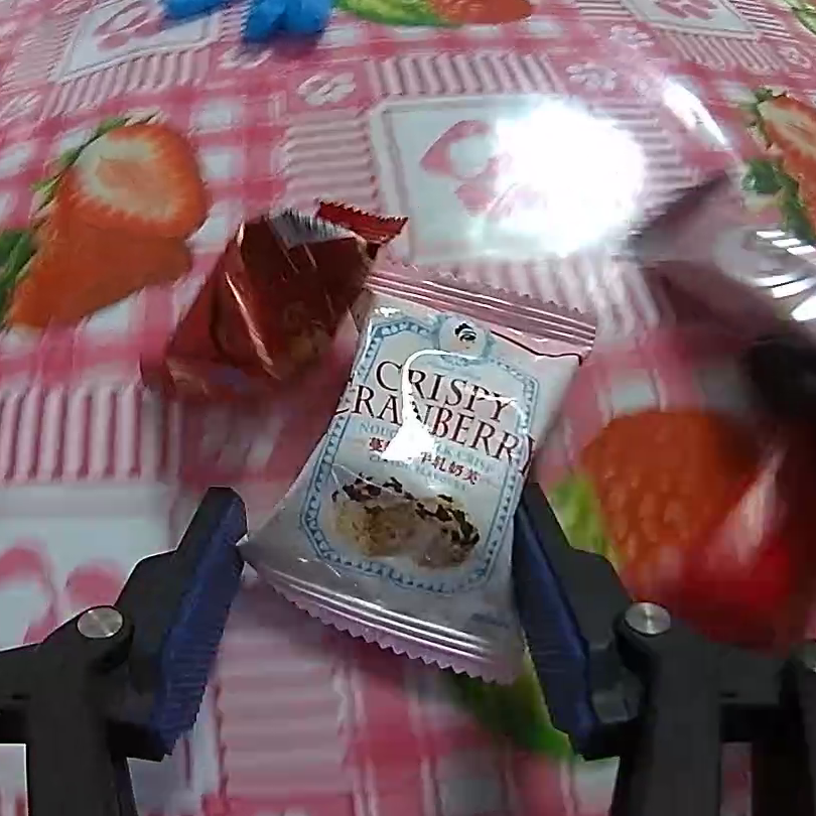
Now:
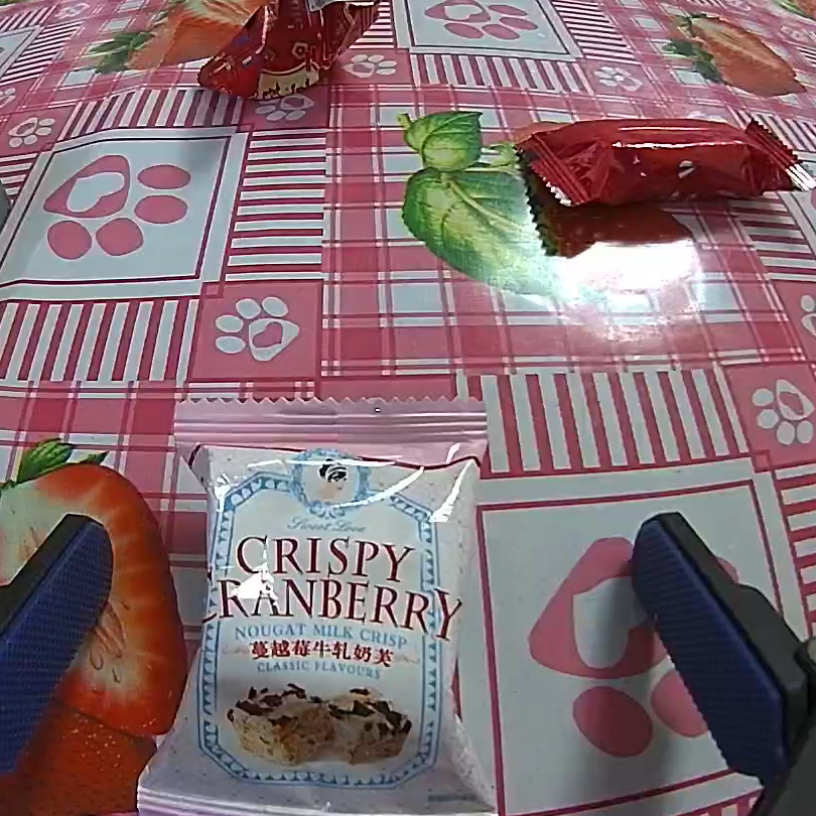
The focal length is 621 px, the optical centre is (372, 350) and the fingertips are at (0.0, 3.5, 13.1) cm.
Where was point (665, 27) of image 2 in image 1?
[734, 131]
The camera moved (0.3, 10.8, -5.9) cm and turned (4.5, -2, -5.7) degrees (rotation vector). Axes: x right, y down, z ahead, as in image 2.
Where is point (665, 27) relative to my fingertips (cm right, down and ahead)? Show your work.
Same point in image 1: (734, 131)
Lens distortion: too large to triangulate
Estimated depth ~ 24.9 cm
Right of the camera ~ 14.4 cm
Down from the camera ~ -15.8 cm
Offset = (right, down, depth) - fingertips = (14.4, -15.8, 24.9) - (0.0, 3.5, 13.1) = (14.4, -19.3, 11.8) cm
Is that point where the fingertips would close? no
